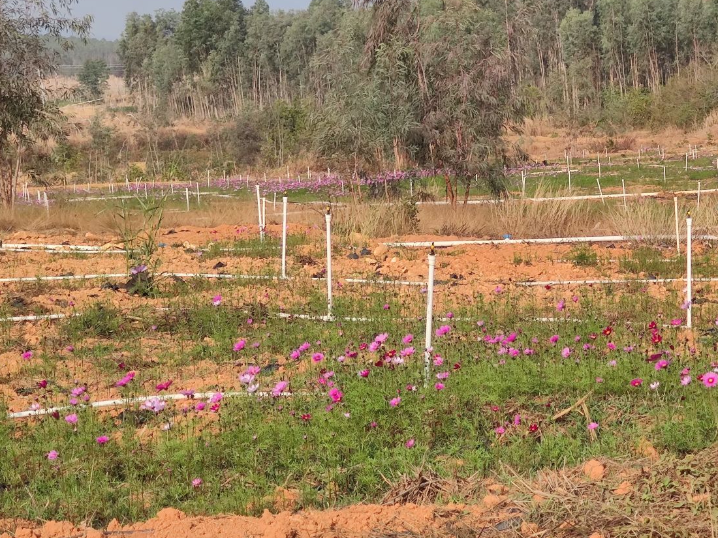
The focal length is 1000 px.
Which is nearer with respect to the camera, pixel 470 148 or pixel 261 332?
pixel 261 332

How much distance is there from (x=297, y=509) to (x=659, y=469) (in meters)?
1.57

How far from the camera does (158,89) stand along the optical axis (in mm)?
80802

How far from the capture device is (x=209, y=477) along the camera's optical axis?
188 inches

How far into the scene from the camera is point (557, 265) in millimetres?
10198

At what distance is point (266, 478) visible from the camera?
4.76 m

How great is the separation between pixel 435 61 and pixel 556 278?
694 centimetres

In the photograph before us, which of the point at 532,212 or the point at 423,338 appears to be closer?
the point at 423,338

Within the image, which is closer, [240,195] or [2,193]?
[2,193]

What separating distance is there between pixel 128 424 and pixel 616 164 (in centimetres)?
3114

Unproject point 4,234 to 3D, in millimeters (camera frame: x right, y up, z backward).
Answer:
(-4930, 481, -14648)

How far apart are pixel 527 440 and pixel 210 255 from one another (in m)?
6.85

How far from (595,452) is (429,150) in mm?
11483

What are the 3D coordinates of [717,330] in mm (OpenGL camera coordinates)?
(2409, -413, -6573)

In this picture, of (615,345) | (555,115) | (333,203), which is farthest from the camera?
(555,115)

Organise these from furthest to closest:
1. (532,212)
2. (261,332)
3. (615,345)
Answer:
(532,212)
(261,332)
(615,345)

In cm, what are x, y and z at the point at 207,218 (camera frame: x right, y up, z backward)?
(-246, 83, -1685)

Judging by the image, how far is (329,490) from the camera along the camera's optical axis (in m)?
4.58

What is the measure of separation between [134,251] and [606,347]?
568 centimetres

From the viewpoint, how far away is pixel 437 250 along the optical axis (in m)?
11.3

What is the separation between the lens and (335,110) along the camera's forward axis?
16011mm

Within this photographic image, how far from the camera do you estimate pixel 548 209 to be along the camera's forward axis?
44.2 ft

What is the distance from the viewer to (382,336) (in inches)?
231
